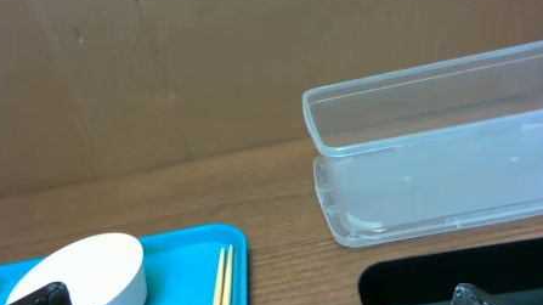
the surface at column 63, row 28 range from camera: 554 millimeters
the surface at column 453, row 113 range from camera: 513 millimeters
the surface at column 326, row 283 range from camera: 348 millimeters
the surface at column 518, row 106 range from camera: 514 millimeters
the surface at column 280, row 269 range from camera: 376 millimeters
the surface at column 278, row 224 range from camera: 443 millimeters
